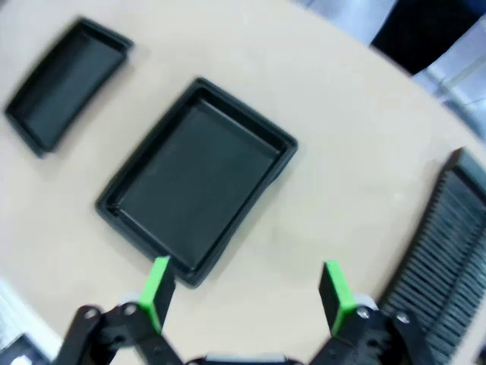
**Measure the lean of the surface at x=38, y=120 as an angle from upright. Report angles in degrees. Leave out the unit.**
89

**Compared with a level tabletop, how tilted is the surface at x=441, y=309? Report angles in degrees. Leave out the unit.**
3

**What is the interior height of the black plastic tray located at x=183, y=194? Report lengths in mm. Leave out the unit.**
28

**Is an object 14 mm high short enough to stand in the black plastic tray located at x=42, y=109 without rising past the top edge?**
yes

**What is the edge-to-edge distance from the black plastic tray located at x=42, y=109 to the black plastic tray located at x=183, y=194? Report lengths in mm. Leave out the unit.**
97

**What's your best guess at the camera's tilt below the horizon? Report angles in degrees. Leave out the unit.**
80

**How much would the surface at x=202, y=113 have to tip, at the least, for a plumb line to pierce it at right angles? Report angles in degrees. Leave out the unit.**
1

